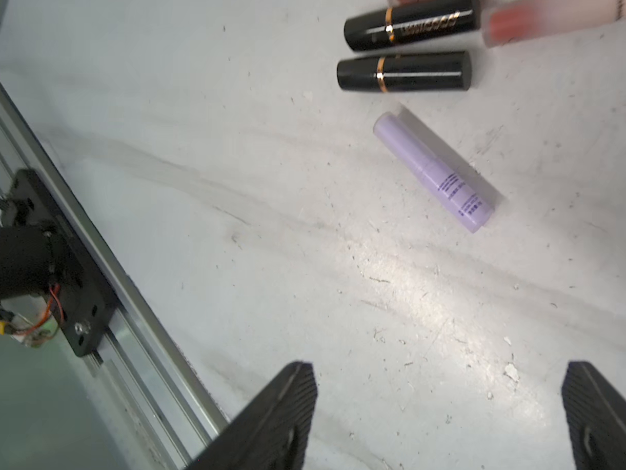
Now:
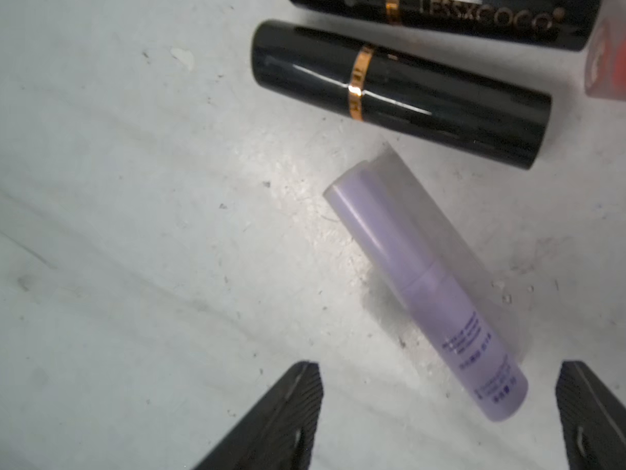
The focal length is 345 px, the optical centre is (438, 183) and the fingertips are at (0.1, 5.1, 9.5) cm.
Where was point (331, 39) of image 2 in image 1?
[368, 58]
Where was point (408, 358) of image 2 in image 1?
[431, 225]
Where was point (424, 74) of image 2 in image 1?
[408, 59]
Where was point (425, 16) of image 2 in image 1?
[405, 36]
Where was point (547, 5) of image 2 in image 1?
[451, 12]
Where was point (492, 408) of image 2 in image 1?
[470, 219]
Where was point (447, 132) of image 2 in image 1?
[423, 83]
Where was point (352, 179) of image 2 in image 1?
[384, 119]
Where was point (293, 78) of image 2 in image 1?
[353, 81]
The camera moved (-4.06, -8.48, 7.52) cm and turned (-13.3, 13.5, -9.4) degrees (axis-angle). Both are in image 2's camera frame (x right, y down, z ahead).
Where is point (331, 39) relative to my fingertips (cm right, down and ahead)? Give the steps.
In image 1: (368, 58)
Lens distortion: small
Without the rotation = (368, 58) rotated by (13.3, -13.5, 9.4) degrees = (296, -78)
Parallax in y = -78 - 39 = -117 px
Pixels from centre = -78 - 183 = -261 px
Depth = (focal length × move down - pixels from centre × move ahead) / parallax = (345 × (-8.48) - (-261) × 7.52) / (-117) = (-2925.6 - (-1962.72)) / (-117) = -962.88 / (-117) = 8.2 cm
Right of the camera ≈ -2.6 cm
Down from the camera ≈ -3.2 cm
From the fingertips = (right, down, depth) - fingertips = (-2.6, -3.2, 8.2) - (0.1, 5.1, 9.5) = (-2.7, -8.3, -1.3) cm
If I closed now, would that point be between the fingertips? no
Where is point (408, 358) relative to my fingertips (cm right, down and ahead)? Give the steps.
In image 1: (431, 225)
Lens distortion: small
Without the rotation = (431, 225) rotated by (13.3, -13.5, 9.4) degrees = (347, 136)
Parallax in y = 136 - 358 = -222 px
Pixels from centre = 136 - 183 = -47 px
Depth = (focal length × move down - pixels from centre × move ahead) / parallax = (345 × (-8.48) - (-47) × 7.52) / (-222) = (-2925.6 - (-353.44)) / (-222) = -2572.16 / (-222) = 11.6 cm
Right of the camera ≈ -1.0 cm
Down from the camera ≈ 5.5 cm
From the fingertips = (right, down, depth) - fingertips = (-1.0, 5.5, 11.6) - (0.1, 5.1, 9.5) = (-1.1, 0.4, 2.1) cm
If I closed now, would that point be between the fingertips? no
